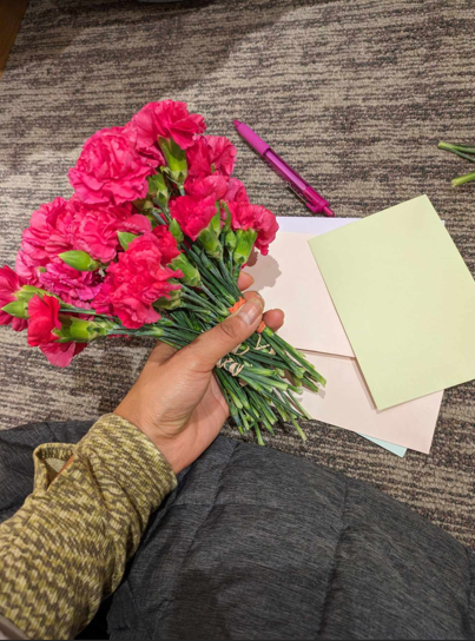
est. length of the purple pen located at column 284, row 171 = 14.7 cm
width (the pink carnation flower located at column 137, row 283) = 6.1 cm
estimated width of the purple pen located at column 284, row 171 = 1.4 cm
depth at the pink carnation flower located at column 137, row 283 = 37.9 cm
